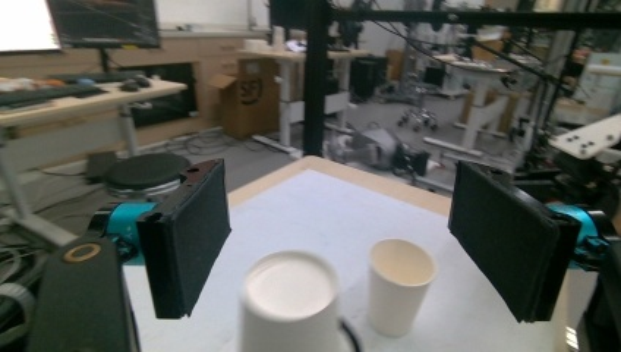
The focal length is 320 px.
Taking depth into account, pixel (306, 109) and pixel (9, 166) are 4.4 feet apart.
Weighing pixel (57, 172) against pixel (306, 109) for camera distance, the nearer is pixel (306, 109).
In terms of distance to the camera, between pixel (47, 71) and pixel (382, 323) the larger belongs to pixel (47, 71).
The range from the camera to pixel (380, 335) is 1.2 feet.
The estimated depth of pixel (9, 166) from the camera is 4.6 feet.
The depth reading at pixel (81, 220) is 5.3 feet.
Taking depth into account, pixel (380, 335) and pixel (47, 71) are 7.5 feet apart.
